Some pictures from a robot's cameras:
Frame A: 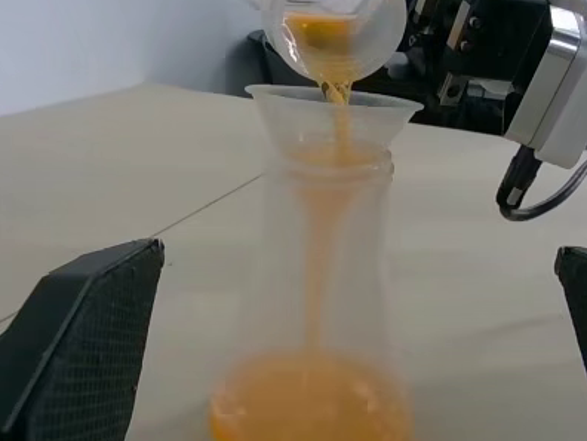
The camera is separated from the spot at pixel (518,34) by 7.8 inches.
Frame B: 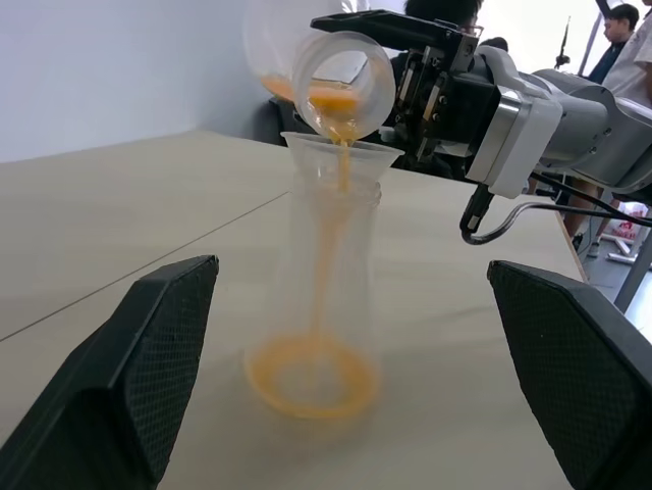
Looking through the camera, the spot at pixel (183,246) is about 16.4 inches away.
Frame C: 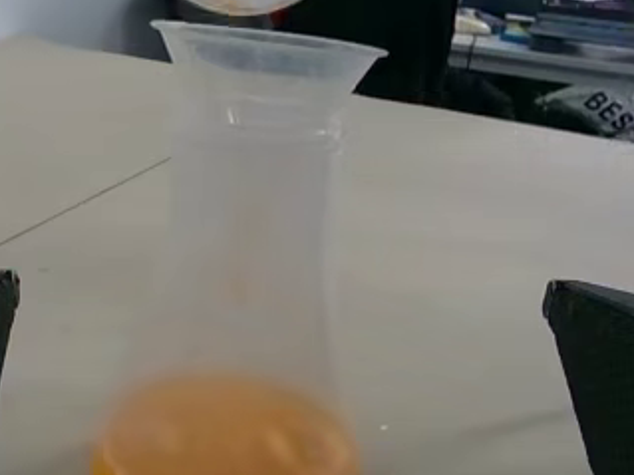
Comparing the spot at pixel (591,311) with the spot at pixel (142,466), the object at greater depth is the spot at pixel (142,466).
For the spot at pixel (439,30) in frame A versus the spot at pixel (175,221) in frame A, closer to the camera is the spot at pixel (439,30) in frame A.
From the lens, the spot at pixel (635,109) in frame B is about 9.9 inches away.
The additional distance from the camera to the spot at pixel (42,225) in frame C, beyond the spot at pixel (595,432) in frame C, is 13.1 inches.
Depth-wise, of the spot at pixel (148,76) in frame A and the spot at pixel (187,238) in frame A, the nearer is the spot at pixel (187,238) in frame A.
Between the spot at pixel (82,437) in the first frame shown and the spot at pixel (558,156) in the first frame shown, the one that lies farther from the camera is the spot at pixel (558,156) in the first frame shown.
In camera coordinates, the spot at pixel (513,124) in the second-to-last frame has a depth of 7.6 inches.
